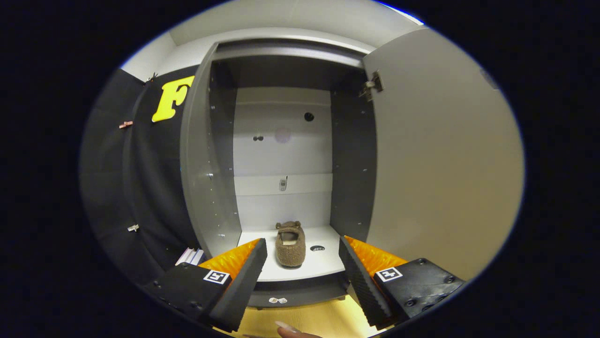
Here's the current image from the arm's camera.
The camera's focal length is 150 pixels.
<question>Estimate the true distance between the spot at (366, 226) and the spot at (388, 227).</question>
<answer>8 centimeters</answer>
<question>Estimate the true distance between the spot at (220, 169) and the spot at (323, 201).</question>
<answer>37 centimeters</answer>
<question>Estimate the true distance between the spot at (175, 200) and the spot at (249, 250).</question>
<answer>68 centimeters</answer>
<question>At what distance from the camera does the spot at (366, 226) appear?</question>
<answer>33 centimeters</answer>
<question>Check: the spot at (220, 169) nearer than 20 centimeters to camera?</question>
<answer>no</answer>
